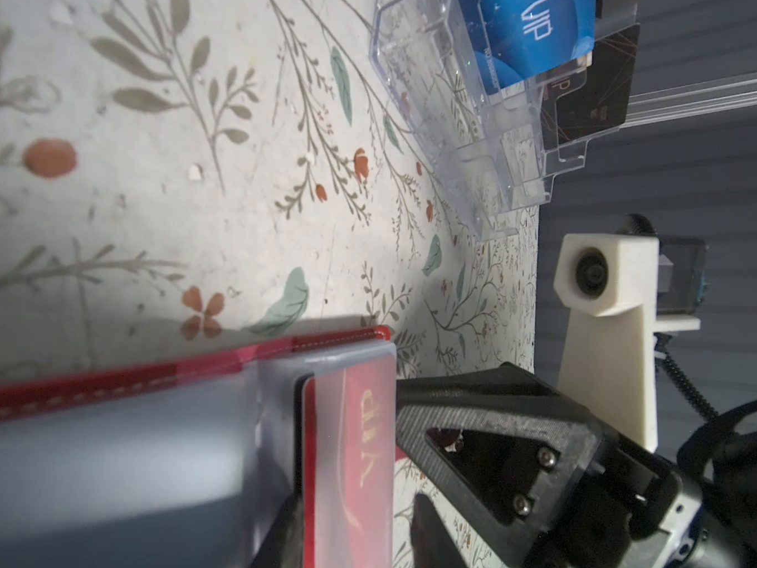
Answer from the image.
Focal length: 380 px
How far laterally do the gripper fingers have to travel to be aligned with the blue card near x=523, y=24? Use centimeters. Right by 8.0 centimetres
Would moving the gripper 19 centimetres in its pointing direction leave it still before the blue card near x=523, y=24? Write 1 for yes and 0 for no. 0
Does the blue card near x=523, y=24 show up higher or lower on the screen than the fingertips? Higher
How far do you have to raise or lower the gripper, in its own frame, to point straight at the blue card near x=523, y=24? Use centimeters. Up by 11.8 centimetres
